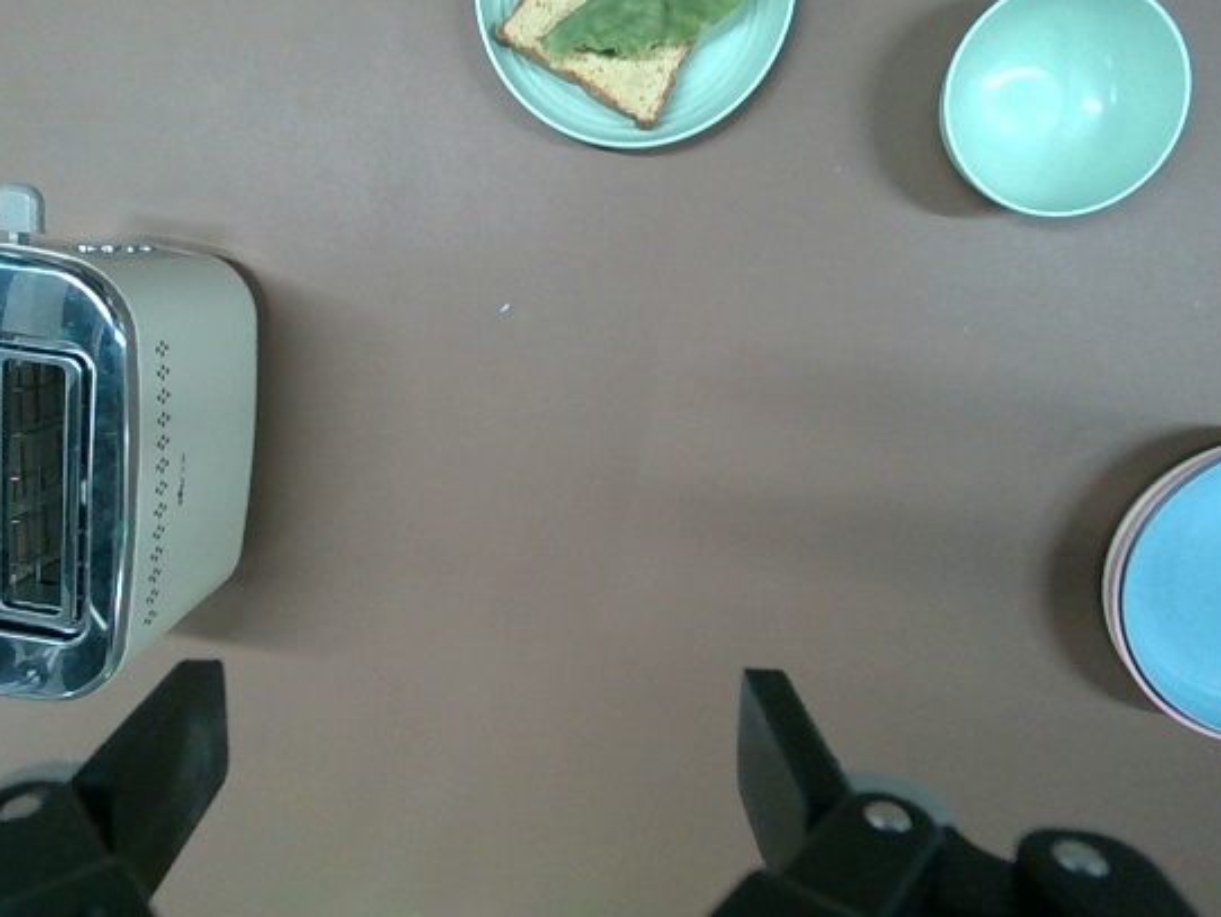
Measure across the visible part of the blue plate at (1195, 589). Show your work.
Actual size ≈ 16.4 cm
Edges: (1177, 465), (1177, 719)
Size in pixels = 719 - 465 = 254 px
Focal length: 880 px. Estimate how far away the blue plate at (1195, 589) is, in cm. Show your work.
Distance from the camera = focal length × actual size / size in pixels = 880 × 16.4 / 254 = 56.8 cm
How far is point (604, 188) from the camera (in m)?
0.578
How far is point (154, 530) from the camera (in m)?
0.488
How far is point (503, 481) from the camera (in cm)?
61.5
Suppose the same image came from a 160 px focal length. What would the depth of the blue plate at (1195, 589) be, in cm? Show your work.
Distance from the camera = focal length × actual size / size in pixels = 160 × 16.4 / 254 = 10.3 cm
